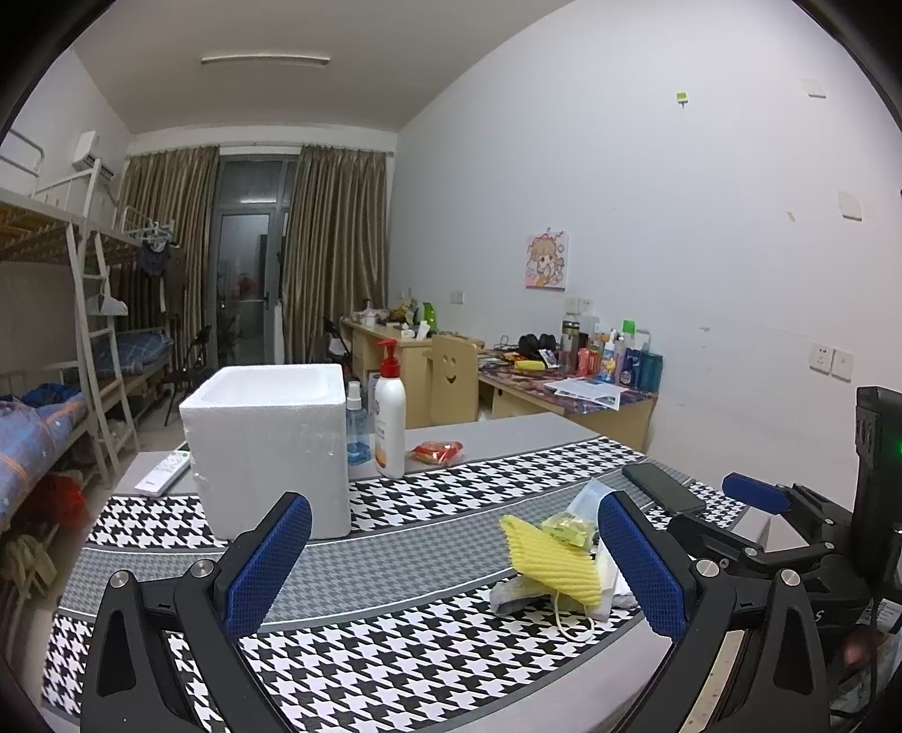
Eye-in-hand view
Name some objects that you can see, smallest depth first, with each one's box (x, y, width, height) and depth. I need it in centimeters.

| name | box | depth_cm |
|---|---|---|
| yellow sponge cloth | [499, 515, 103, 92] | 24.2 |
| gray cloth | [489, 575, 65, 41] | 25.2 |
| white foam box | [180, 364, 171, 176] | 28.6 |
| black smartphone | [622, 462, 84, 53] | 46.0 |
| blue spray bottle | [346, 381, 26, 84] | 51.8 |
| red snack packet | [409, 441, 54, 24] | 54.6 |
| wooden chair | [430, 335, 49, 90] | 142.1 |
| cartoon girl picture | [525, 231, 43, 59] | 166.3 |

